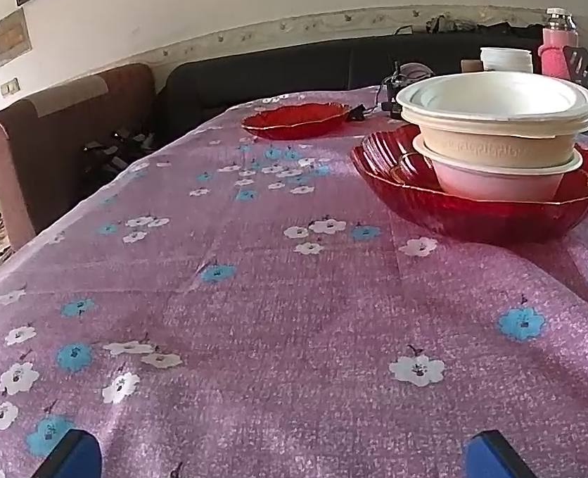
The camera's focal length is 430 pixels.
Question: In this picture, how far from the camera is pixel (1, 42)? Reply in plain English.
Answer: Measured from the camera, pixel (1, 42) is 202.3cm away.

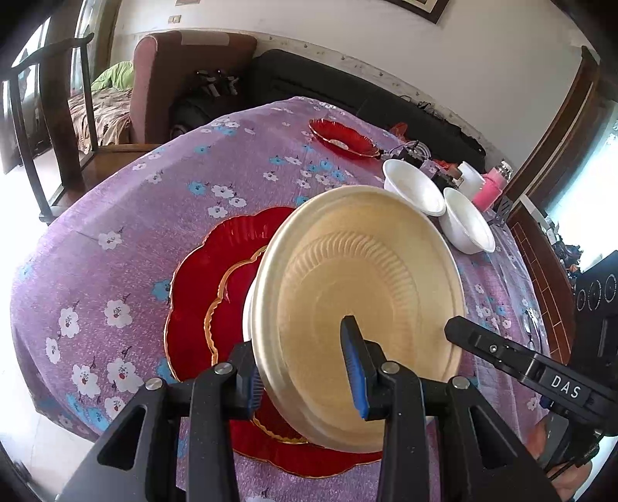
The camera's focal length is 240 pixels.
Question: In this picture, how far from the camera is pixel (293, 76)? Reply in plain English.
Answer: Measured from the camera, pixel (293, 76) is 124.5cm away.

